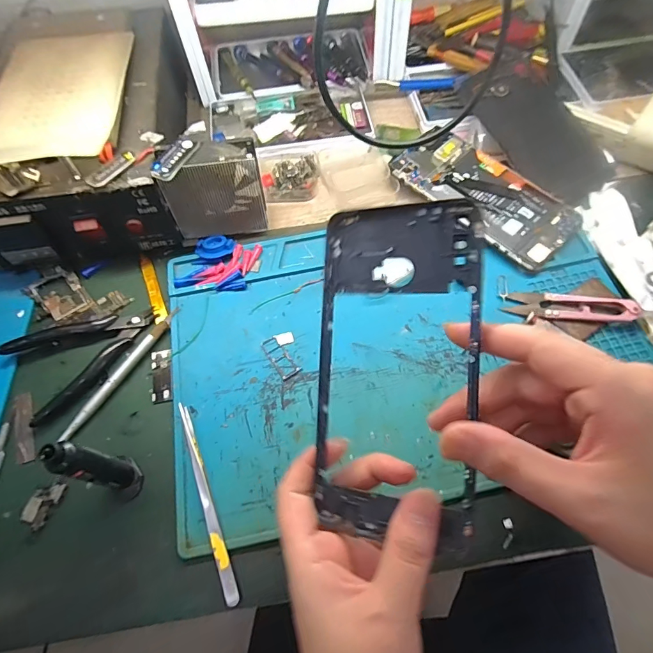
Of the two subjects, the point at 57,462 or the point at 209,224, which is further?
the point at 209,224

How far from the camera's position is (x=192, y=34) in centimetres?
41.4

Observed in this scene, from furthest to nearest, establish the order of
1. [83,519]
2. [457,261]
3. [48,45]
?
[48,45], [83,519], [457,261]

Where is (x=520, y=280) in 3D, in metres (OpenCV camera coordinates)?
(0.169, -0.040, 0.360)

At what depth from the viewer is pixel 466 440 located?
18.4 cm

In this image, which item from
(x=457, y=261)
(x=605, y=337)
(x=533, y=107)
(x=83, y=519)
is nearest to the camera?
(x=457, y=261)

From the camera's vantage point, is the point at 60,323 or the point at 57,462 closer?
the point at 57,462

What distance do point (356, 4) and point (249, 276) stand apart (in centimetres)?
30.5

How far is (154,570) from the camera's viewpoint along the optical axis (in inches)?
10.80

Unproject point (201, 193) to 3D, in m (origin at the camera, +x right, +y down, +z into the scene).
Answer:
(-0.106, -0.112, 0.348)

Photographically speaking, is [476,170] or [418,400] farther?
[476,170]

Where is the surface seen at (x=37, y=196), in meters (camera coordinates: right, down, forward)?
(-0.219, -0.098, 0.312)

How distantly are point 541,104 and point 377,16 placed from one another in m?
0.19

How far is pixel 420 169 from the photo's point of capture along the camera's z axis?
0.40 metres

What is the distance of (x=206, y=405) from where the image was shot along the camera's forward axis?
320 millimetres

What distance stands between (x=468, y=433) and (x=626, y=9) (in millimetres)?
670

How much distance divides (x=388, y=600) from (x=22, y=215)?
362 millimetres

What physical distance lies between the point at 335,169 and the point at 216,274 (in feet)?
0.60

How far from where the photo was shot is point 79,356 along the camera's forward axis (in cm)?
34.3

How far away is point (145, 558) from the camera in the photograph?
0.28 meters

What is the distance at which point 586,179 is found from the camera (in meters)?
0.40

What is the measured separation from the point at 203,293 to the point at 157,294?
0.139 ft

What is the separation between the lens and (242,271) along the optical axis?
0.37 m
